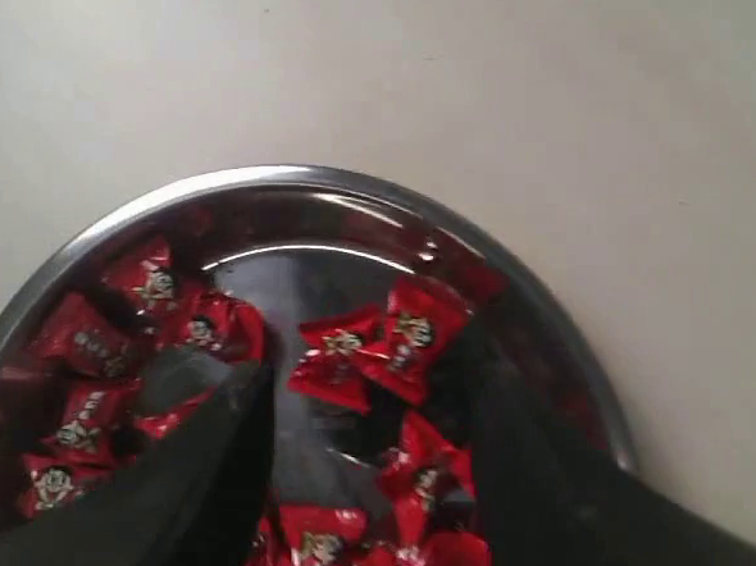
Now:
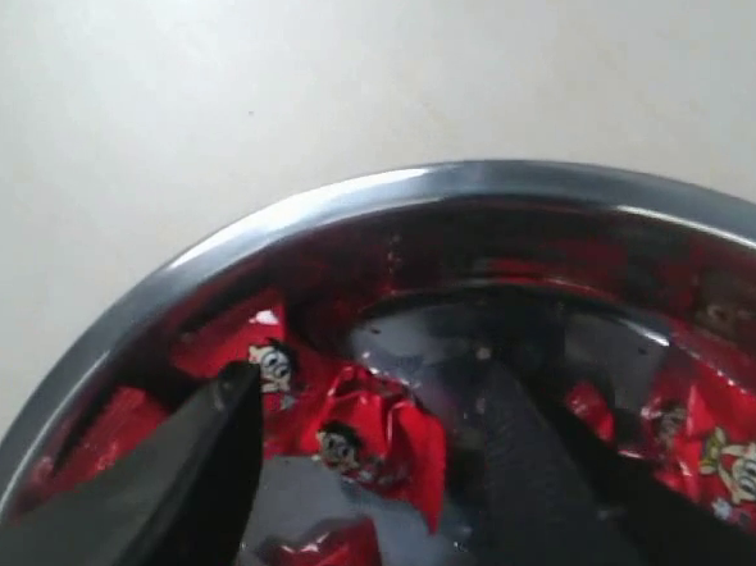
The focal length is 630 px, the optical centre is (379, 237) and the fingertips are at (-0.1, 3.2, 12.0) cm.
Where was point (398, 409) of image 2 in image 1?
[238, 308]
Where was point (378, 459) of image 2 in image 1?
[224, 336]
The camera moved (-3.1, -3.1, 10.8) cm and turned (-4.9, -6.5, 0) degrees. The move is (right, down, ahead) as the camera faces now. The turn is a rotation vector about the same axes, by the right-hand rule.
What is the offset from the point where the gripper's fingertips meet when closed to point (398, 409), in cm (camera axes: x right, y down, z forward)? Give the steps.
In image 1: (238, 308)
Lens distortion: small
With the camera's turn undone = (238, 308) rotated by (4.9, 6.5, 0) degrees = (312, 253)
Parallax in y = 253 - 409 = -156 px
Pixels from centre = 253 - 237 = 16 px
Depth = (focal length * move down - pixels from centre * move ahead) / parallax = (630 * (-3.1) - 16 * 10.8) / (-156) = (-1953 - 172.8) / (-156) = -2125.8 / (-156) = 13.6 cm
Right of the camera = (x - centre x) * depth / focal length = (398 - 379) * 13.6 / 630 = 0.4 cm
Down from the camera = (y - centre y) * depth / focal length = (409 - 237) * 13.6 / 630 = 3.7 cm
From the fingertips = (right, down, depth) - fingertips = (0.4, 3.7, 13.6) - (-0.1, 3.2, 12.0) = (0.5, 0.5, 1.6) cm
Between the fingers? maybe
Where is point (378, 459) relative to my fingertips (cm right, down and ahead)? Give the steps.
In image 1: (224, 336)
Lens distortion: small
With the camera's turn undone = (224, 336) rotated by (4.9, 6.5, 0) degrees = (299, 280)
Parallax in y = 280 - 459 = -179 px
Pixels from centre = 280 - 237 = 43 px
Depth = (focal length * move down - pixels from centre * move ahead) / parallax = (630 * (-3.1) - 43 * 10.8) / (-179) = (-1953 - 464.4) / (-179) = -2417.4 / (-179) = 13.5 cm
Right of the camera = (x - centre x) * depth / focal length = (378 - 379) * 13.5 / 630 = 0.0 cm
Down from the camera = (y - centre y) * depth / focal length = (459 - 237) * 13.5 / 630 = 4.8 cm
From the fingertips = (right, down, depth) - fingertips = (0.0, 4.8, 13.5) - (-0.1, 3.2, 12.0) = (0.1, 1.6, 1.5) cm
Between the fingers? no
